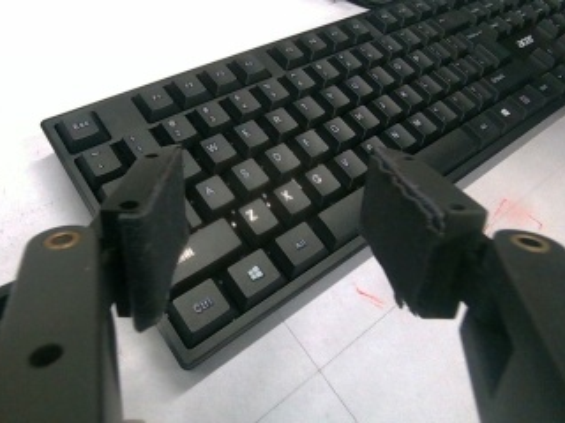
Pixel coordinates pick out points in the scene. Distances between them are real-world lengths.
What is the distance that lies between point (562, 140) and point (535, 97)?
1.45 inches

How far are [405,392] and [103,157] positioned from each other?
15.7cm

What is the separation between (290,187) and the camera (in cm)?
17.3

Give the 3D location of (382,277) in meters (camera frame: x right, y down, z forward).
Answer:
(0.045, 0.030, 0.181)

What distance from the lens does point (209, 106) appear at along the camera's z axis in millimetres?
186

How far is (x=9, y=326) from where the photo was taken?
5.3cm

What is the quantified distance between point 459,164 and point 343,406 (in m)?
0.14

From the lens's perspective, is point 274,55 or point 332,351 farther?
point 274,55

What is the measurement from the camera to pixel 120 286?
8.0 cm

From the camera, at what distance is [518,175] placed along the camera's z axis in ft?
0.78

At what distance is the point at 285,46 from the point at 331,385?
181mm

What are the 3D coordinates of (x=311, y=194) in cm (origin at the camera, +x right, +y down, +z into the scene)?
(1.3, -0.8, 17.8)

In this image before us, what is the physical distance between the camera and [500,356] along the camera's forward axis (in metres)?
0.07

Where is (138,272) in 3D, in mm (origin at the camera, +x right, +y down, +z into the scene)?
(-31, 13, 79)

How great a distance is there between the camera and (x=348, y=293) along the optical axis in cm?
17.2

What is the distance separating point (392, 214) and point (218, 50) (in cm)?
18.9

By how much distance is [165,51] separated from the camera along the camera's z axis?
22.8 centimetres

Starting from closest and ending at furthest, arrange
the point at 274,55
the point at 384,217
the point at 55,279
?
1. the point at 55,279
2. the point at 384,217
3. the point at 274,55

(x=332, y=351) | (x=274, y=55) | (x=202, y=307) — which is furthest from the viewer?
(x=274, y=55)

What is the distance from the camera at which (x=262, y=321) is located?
15.6 centimetres

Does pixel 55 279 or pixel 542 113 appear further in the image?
pixel 542 113

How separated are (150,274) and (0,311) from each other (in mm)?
29

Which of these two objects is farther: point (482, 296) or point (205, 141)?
point (205, 141)
